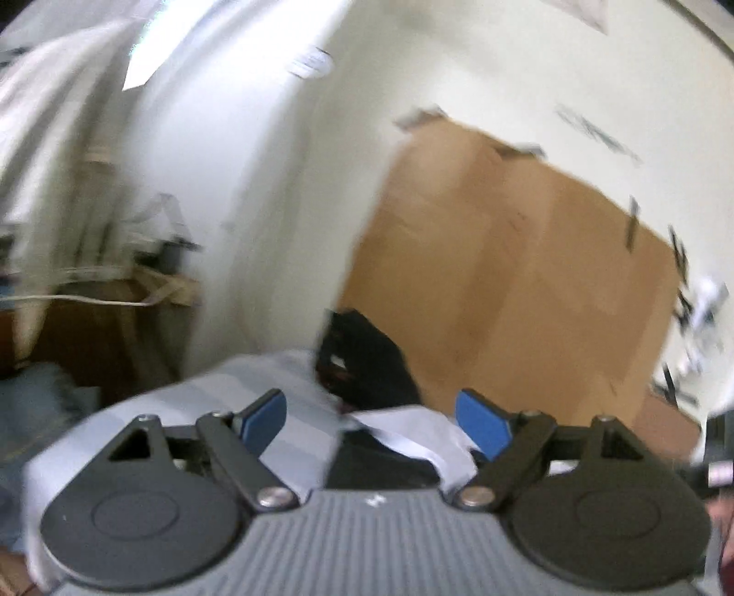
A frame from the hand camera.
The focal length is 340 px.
**Question:** camera to pixel (525,365) distance pls
Measure in cm.
**Answer:** 67.9

**Question:** i need the depth for the cardboard sheet at (514,275)
Measure in cm.
**Answer:** 66.7

**Question:** Find out if the white wall at (257,184) is farther than 100 cm from the camera
Write 1 for yes and 0 for no.
**Answer:** 0

**Question:** How far is the brown table at (92,330) located from pixel (481,299)? Measure in cm.
**Answer:** 70.4

